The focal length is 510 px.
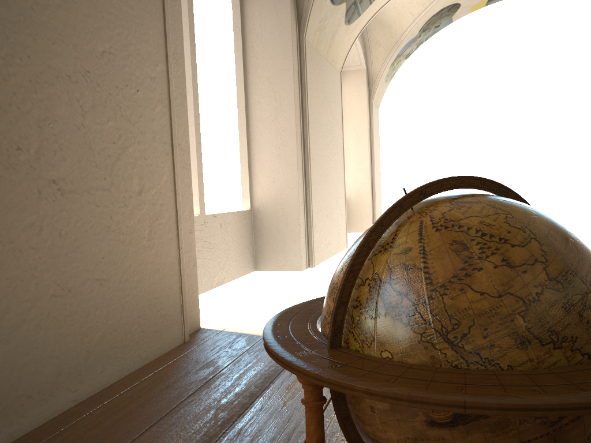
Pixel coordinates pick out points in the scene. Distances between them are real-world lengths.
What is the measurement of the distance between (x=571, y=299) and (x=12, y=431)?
3.17 metres

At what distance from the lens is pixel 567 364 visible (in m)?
1.20

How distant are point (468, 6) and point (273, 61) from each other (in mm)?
10324

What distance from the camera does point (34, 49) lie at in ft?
10.8

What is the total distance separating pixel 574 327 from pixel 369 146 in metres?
15.7

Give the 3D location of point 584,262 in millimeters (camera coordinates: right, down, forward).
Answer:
(751, 81, 1328)

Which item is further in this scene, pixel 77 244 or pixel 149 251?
pixel 149 251

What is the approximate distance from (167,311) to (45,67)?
7.59 feet

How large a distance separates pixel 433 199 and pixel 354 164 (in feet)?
50.2

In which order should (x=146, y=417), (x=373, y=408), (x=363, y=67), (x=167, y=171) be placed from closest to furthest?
(x=373, y=408), (x=146, y=417), (x=167, y=171), (x=363, y=67)

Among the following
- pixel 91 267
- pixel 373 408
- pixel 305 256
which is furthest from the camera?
pixel 305 256

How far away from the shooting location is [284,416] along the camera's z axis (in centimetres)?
324

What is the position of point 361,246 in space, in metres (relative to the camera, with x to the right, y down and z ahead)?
(0.18, 0.04, 1.43)

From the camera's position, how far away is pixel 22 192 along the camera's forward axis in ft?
10.4

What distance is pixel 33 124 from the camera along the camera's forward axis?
327 cm

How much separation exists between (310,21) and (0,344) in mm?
7959

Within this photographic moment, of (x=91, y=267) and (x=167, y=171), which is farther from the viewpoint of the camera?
(x=167, y=171)

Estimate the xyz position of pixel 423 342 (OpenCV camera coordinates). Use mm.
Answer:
(313, 272, 1249)

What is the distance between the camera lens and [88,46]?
377 centimetres

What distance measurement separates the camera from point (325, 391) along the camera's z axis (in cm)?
361

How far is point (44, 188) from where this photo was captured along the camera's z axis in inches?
132

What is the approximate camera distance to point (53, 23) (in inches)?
136

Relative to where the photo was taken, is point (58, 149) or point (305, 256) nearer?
point (58, 149)
